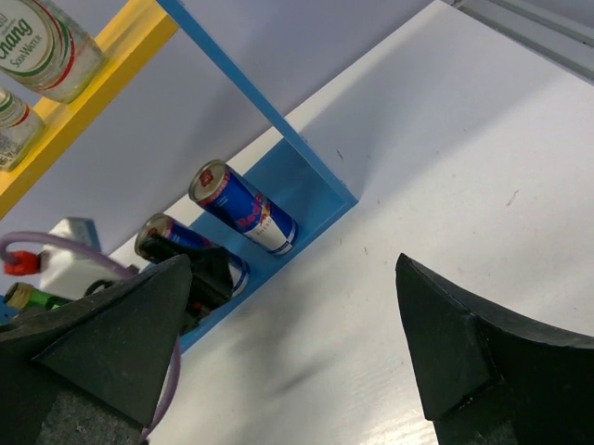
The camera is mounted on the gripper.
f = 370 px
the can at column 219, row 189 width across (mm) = 49
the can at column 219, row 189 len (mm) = 137
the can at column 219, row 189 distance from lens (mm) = 360
